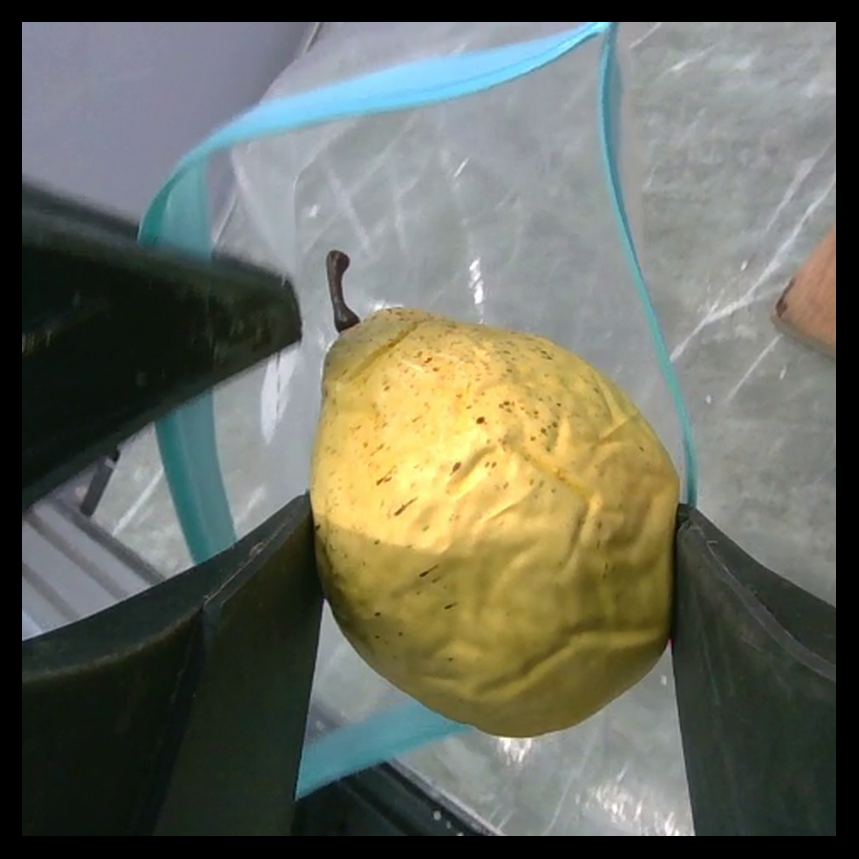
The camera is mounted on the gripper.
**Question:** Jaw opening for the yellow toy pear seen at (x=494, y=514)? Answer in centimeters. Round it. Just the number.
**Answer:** 6

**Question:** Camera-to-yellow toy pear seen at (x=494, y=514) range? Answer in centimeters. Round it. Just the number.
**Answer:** 12

